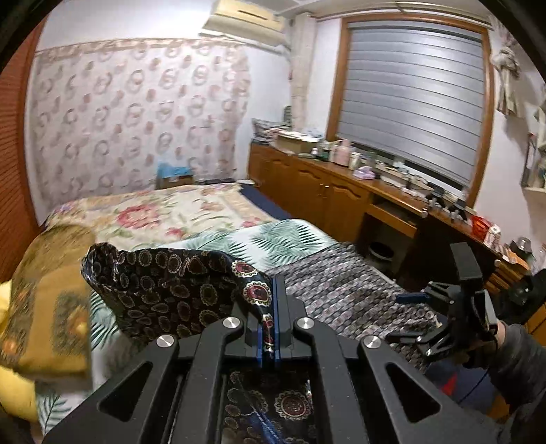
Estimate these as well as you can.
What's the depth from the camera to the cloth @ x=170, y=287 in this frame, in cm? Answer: The cloth @ x=170, y=287 sits about 14.2 centimetres away.
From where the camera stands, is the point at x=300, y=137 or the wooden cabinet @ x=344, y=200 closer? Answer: That's the wooden cabinet @ x=344, y=200.
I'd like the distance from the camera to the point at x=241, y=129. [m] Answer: 2.129 metres or so.
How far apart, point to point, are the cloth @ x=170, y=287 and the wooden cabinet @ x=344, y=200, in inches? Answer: Just about 57.8 inches.
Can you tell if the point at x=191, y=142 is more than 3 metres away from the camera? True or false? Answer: false
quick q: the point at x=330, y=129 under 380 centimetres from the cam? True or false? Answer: true
